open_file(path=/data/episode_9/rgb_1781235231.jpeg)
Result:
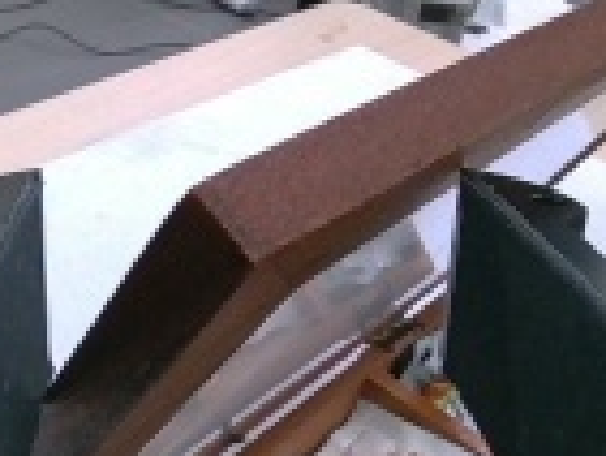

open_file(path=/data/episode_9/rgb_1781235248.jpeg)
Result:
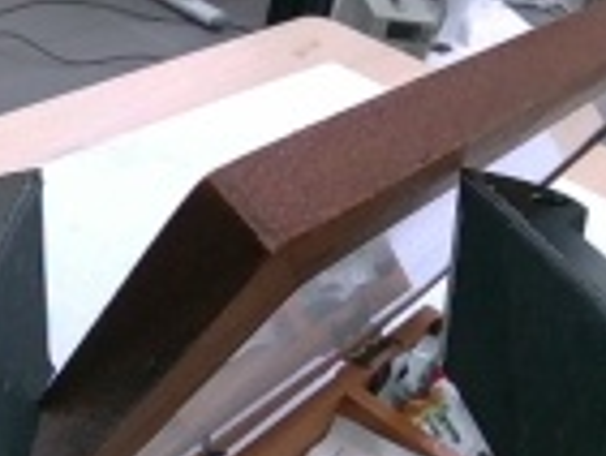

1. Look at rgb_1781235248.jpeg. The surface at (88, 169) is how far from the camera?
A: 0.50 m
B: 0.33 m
A
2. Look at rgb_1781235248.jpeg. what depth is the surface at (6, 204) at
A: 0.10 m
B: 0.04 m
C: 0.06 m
A
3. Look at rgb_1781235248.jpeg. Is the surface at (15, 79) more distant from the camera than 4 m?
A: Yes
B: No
B
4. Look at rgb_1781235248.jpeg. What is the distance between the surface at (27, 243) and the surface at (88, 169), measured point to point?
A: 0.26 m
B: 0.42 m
B
